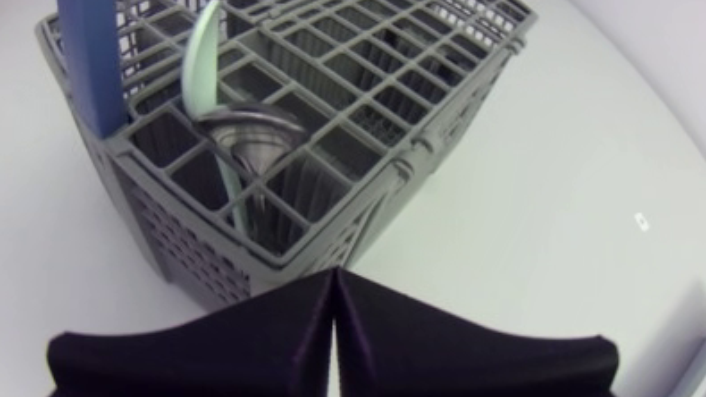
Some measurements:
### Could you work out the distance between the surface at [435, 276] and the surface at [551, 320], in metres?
approx. 0.086 m

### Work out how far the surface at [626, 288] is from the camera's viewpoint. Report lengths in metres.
approx. 0.259 m

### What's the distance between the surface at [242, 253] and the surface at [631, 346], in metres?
approx. 0.283 m

